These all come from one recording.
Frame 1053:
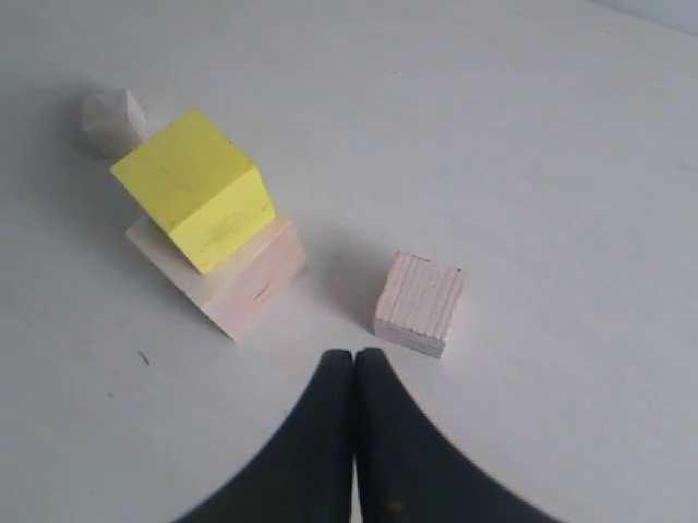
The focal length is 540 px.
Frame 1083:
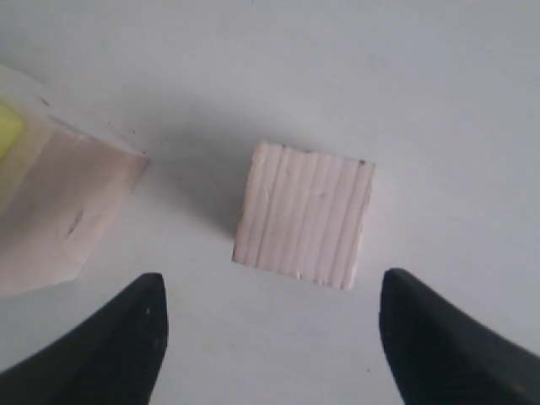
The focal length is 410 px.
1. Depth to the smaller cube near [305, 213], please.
approx. 161 mm
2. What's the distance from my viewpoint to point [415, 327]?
approx. 95 mm
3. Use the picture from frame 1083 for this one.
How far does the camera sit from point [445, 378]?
approx. 82 mm
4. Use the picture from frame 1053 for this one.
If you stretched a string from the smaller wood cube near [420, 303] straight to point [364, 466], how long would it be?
approx. 258 mm
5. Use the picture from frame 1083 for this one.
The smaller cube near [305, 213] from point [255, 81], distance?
approx. 93 mm
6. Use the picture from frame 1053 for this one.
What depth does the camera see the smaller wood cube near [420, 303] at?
approx. 346 mm
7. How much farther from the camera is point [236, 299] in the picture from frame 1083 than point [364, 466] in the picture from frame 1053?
123 mm
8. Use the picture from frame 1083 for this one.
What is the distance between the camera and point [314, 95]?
approx. 217 mm
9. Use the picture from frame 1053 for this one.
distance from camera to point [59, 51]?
approx. 545 mm
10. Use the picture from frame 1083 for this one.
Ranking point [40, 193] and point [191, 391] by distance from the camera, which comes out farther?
point [191, 391]
